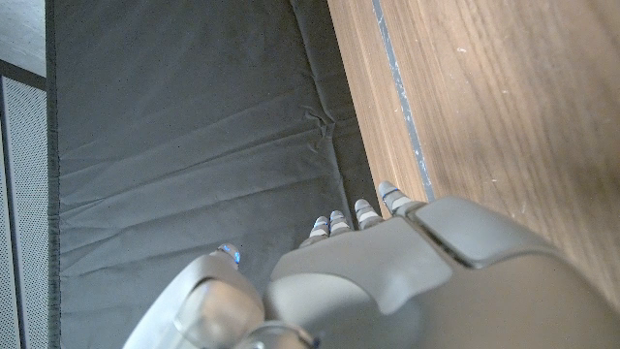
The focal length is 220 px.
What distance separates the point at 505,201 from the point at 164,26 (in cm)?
81.2

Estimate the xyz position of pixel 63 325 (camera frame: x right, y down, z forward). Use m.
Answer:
(-0.588, 0.324, 0.525)

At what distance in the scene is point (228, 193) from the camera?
0.52m

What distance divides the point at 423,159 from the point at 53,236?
0.86m

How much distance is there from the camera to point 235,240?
50.0 cm

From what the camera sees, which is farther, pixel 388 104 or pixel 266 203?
pixel 266 203

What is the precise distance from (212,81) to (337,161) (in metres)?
0.38

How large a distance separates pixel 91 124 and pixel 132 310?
1.538 feet

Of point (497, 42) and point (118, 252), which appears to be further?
point (118, 252)

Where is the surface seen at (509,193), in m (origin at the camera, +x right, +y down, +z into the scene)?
(0.128, 0.008, 0.135)

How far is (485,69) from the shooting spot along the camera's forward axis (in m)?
0.13

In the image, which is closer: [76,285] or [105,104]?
[76,285]

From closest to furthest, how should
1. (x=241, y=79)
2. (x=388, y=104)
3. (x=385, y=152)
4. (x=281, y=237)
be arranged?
(x=388, y=104) → (x=385, y=152) → (x=281, y=237) → (x=241, y=79)

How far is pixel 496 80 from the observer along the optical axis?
0.12m

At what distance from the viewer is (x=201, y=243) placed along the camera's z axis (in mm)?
508

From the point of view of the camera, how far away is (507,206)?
13.8 cm

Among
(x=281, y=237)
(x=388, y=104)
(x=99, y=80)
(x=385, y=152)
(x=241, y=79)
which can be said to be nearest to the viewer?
(x=388, y=104)

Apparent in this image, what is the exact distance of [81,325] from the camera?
0.52 meters

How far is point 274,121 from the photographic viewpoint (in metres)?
0.53

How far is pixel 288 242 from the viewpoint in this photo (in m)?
0.49

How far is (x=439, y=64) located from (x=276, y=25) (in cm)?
51.2

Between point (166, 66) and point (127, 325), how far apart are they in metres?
0.60

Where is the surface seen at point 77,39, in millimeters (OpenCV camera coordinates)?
(-675, -383, 638)
